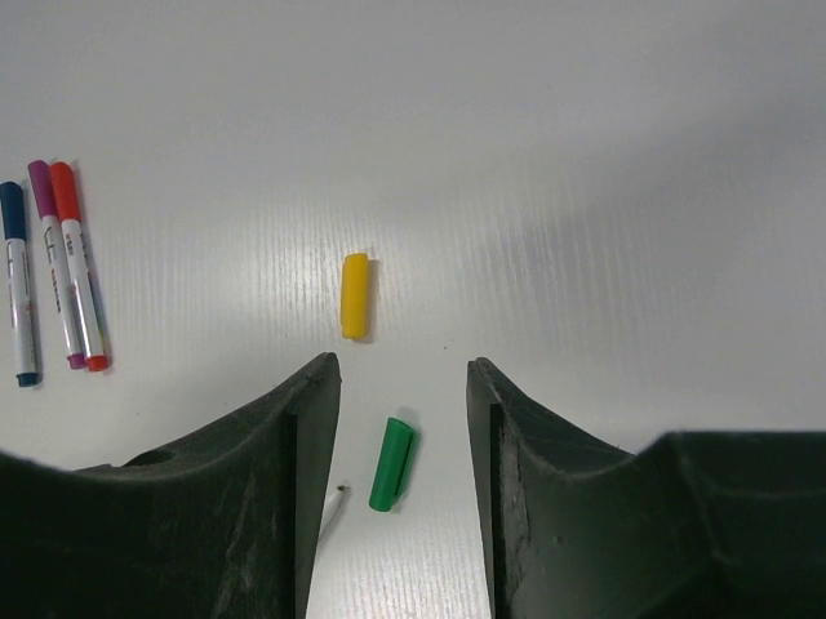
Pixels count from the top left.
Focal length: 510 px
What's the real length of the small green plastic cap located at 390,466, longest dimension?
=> Roughly 4 cm.
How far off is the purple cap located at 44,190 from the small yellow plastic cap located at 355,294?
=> Around 24 cm, point to point.
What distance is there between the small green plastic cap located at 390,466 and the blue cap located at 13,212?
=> I'd say 31 cm.
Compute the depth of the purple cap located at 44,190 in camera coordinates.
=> Looks like 33 cm.
